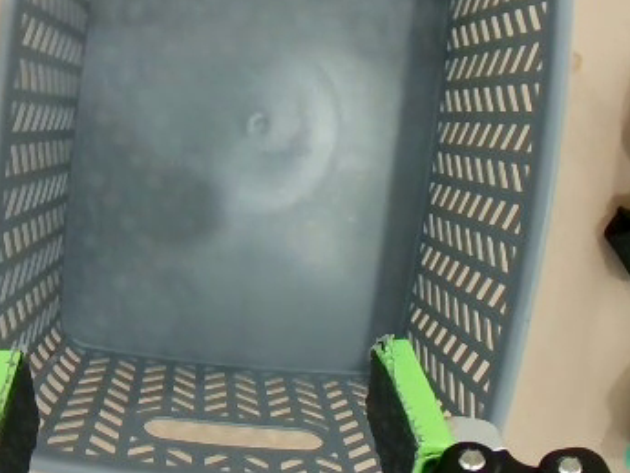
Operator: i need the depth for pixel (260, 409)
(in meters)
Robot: 0.337 m.
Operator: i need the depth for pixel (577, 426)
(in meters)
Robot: 0.437 m.
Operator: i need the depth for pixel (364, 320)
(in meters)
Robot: 0.392 m.
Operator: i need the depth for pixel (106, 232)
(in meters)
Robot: 0.357 m.
